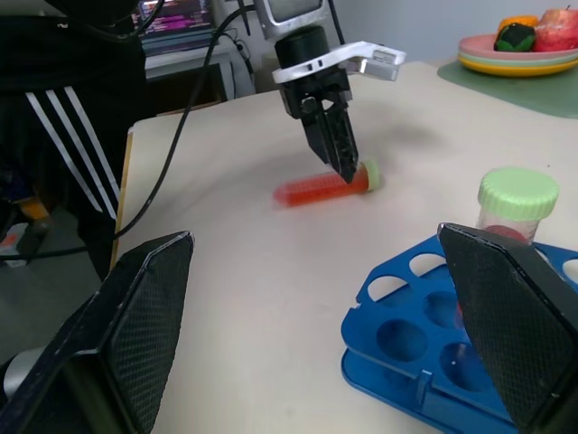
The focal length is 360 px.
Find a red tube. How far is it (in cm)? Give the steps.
Location: (321, 188)
Endpoints: (277, 201), (379, 173)
Size in the image = √((379 − 277)² + (201 − 173)²) = 106 px
Actual size ≈ 10.7 cm
Depth = focal length × actual size / size in the image = 360 × 10.7 / 106 = 36.3 cm
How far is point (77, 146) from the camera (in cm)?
75.7
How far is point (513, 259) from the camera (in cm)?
7.1
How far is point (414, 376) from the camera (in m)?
0.18
